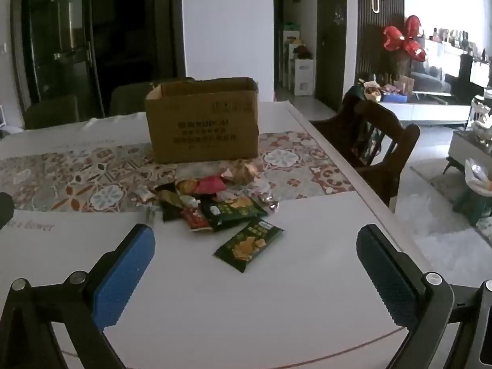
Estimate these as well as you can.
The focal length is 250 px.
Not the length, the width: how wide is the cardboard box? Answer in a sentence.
The cardboard box has a width of 229 millimeters.
